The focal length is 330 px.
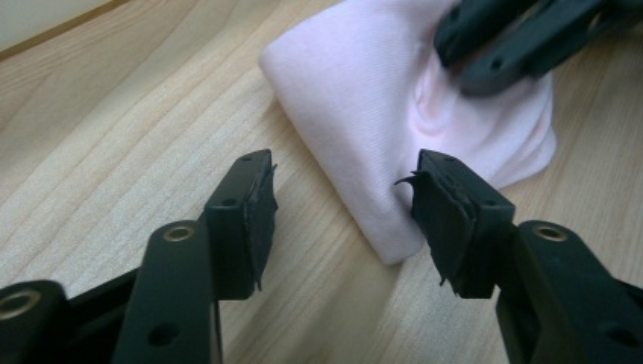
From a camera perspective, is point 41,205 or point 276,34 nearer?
point 41,205

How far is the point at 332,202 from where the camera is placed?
11.2 centimetres

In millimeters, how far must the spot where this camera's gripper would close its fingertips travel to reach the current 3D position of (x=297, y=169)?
20

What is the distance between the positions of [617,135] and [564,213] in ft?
0.18

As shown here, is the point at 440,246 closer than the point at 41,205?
Yes

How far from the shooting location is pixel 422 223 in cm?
8.8

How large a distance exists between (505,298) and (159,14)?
0.523 ft

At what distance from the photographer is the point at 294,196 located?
11.1cm

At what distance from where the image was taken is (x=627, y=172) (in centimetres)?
13.6

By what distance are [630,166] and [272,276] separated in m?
0.15

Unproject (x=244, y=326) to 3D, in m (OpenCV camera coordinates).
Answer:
(-0.022, 0.041, 0.092)

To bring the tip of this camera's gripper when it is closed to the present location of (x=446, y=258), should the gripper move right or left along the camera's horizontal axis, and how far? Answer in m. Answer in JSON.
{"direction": "right", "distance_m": 0.018}

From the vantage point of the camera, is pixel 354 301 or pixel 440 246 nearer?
pixel 440 246

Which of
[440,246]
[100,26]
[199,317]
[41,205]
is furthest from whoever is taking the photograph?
[100,26]

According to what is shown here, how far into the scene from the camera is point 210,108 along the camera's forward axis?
12.2cm

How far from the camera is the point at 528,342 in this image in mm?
57

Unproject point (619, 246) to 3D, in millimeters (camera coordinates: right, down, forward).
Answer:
(110, 24, 120)

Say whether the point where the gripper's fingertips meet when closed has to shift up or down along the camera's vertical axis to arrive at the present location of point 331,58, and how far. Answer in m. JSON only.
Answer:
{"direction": "up", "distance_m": 0.040}

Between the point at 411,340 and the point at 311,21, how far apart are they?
9.9 cm

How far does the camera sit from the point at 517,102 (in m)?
0.11

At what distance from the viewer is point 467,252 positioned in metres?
0.07

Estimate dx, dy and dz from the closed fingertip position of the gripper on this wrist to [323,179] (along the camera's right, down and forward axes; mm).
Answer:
(-9, -3, 4)

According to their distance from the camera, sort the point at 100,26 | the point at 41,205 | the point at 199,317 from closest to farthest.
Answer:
the point at 199,317, the point at 41,205, the point at 100,26

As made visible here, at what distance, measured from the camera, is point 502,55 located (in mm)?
97

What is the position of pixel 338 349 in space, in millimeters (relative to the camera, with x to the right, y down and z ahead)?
(5, 47, 93)

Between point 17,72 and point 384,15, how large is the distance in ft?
0.43

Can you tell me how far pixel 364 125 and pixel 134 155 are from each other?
77 mm
